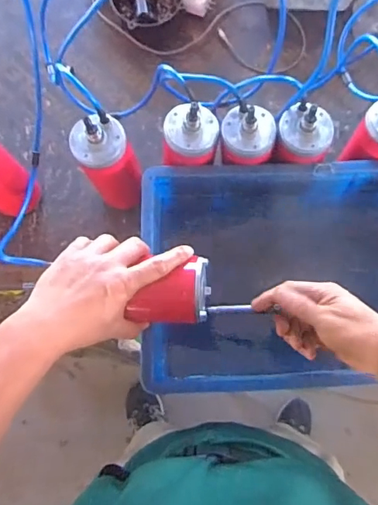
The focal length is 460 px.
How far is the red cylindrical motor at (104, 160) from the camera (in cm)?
65.0
